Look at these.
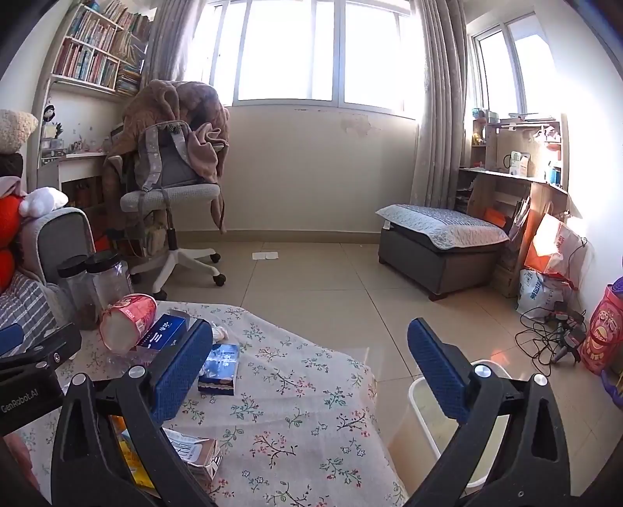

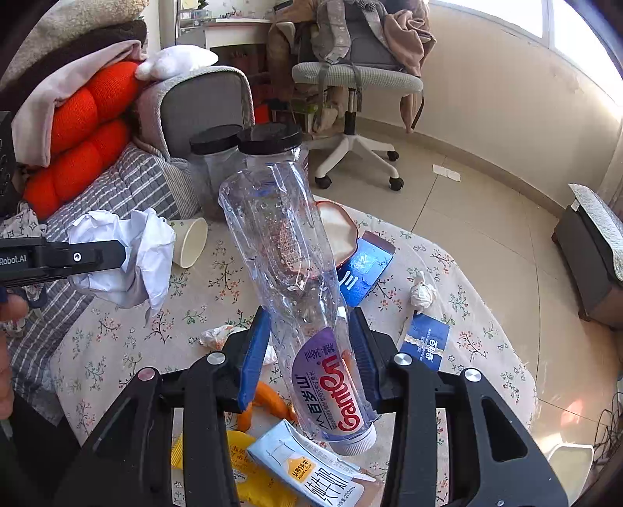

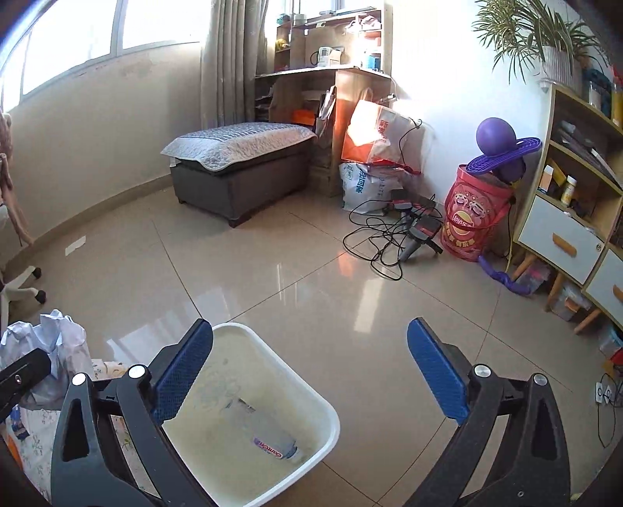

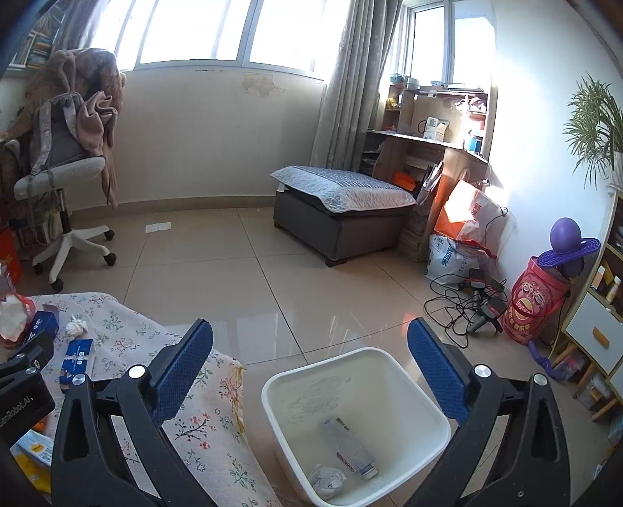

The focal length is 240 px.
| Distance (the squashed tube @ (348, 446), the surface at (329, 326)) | 43 centimeters |
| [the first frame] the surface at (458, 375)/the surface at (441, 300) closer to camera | the surface at (458, 375) |
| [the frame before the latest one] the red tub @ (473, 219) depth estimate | 76 centimeters |
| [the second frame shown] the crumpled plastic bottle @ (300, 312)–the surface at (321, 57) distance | 92 centimeters |
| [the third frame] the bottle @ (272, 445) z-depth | 34 centimeters |
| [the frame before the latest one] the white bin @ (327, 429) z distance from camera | 21 centimeters |
